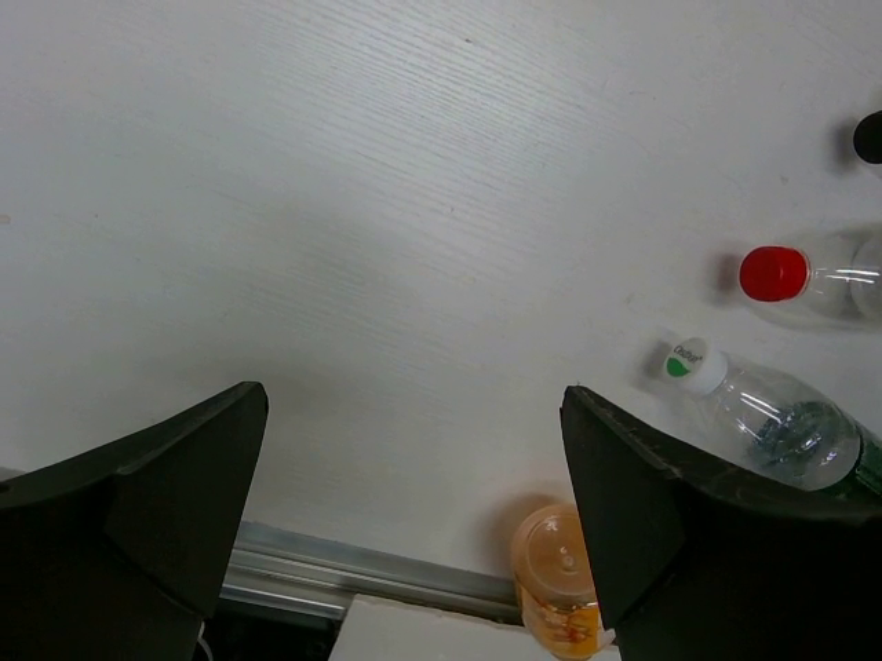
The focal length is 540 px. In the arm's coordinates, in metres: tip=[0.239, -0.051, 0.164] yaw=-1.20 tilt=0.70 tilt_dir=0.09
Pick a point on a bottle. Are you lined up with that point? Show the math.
Bottle: at (788, 434)
Going straight down, the gripper lands at: (359, 308)
Error right in the picture ≈ 0.278 m
Error up in the picture ≈ -0.093 m
Picture right, in the arm's axes = (cos(yaw), sin(yaw)) = (cos(-1.20), sin(-1.20)) = (0.362, -0.932)
Picture up, in the arm's axes = (-sin(yaw), cos(yaw)) = (0.932, 0.362)
Move = error right × picture right + error up × picture up = 0.278 × (0.362, -0.932) + (-0.093) × (0.932, 0.362) = (0.014, -0.293) m
New position = tip + move = (0.239, -0.051) + (0.014, -0.293) = (0.253, -0.344) m
Length of the move = √(0.014² + (-0.293)²) = 0.293 m
Lined up (within 0.02 m)? 0.293 ≥ 0.02, so no
